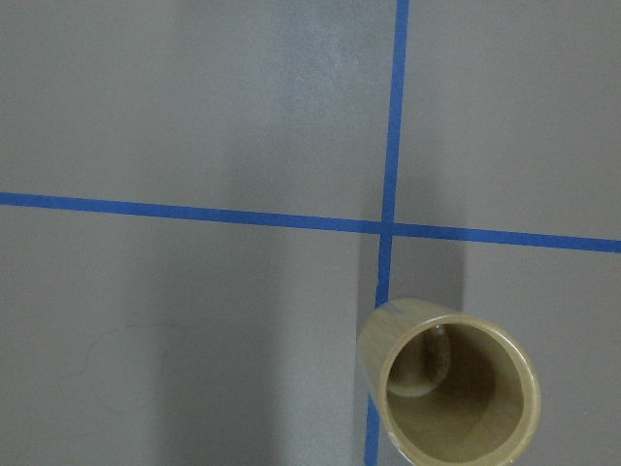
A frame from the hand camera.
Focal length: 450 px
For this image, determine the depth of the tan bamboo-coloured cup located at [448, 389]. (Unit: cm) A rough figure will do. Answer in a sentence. The tan bamboo-coloured cup located at [448, 389] lies at roughly 33 centimeters from the camera.
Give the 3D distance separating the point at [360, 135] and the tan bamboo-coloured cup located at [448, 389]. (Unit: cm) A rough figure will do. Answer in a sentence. A straight line from the point at [360, 135] to the tan bamboo-coloured cup located at [448, 389] would be 21 centimeters long.
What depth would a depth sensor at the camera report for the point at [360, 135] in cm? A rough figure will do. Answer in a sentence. The depth of the point at [360, 135] is 37 centimeters.
